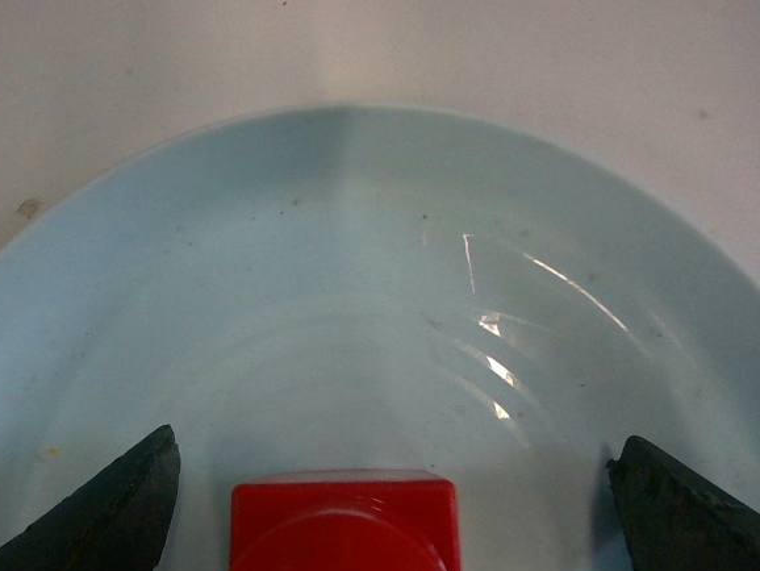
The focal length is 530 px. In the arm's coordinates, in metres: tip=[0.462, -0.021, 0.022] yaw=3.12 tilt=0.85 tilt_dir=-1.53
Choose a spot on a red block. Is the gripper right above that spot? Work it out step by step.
Red block: at (337, 549)
Where the gripper would land: (395, 448)
Gap right in the image ≈ -0.008 m
Gap up in the image ≈ -0.016 m
Image right, in the arm's axes = (cos(yaw), sin(yaw)) = (cos(3.12), sin(3.12)) = (-1.000, 0.022)
Image up, in the arm's axes = (-sin(yaw), cos(yaw)) = (-0.022, -1.000)
Move = gap right · image right + gap up · image up = -0.008 · (-1.000, 0.022) + (-0.016) · (-0.022, -1.000) = (0.008, 0.016) m
Goal = tip + move = (0.462, -0.021) + (0.008, 0.016) = (0.470, -0.005) m
Length of the move = √(0.008² + 0.016²) = 0.018 m
Lined up (within 0.02 m)? 0.018 < 0.02, so yes
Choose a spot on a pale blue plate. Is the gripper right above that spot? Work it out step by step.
Pale blue plate: at (326, 288)
Where the gripper would land: (395, 448)
Gap right in the image ≈ -0.015 m
Gap up in the image ≈ 0.036 m
Image right, in the arm's axes = (cos(yaw), sin(yaw)) = (cos(3.12), sin(3.12)) = (-1.000, 0.022)
Image up, in the arm's axes = (-sin(yaw), cos(yaw)) = (-0.022, -1.000)
Move = gap right · image right + gap up · image up = -0.015 · (-1.000, 0.022) + 0.036 · (-0.022, -1.000) = (0.014, -0.036) m
Goal = tip + move = (0.462, -0.021) + (0.014, -0.036) = (0.476, -0.057) m
Length of the move = √(0.014² + (-0.036)²) = 0.039 m
Lined up (within 0.02 m)? 0.039 ≥ 0.02, so no
